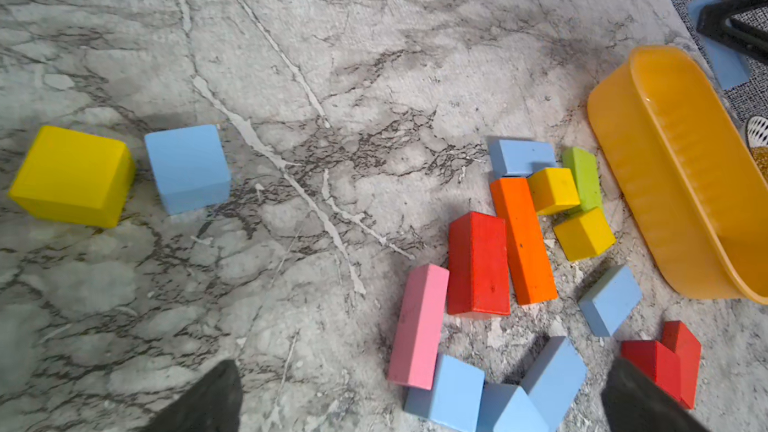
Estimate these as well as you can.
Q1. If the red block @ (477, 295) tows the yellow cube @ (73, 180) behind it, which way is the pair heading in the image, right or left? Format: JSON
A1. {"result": "right"}

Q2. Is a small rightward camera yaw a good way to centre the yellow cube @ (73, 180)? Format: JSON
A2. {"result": "no"}

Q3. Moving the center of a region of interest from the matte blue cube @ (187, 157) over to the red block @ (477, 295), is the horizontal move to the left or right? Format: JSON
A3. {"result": "right"}

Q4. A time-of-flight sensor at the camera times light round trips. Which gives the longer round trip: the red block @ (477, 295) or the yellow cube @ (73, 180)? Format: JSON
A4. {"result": "the red block"}

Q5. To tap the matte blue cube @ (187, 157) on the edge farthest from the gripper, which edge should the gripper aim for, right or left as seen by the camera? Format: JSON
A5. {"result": "left"}

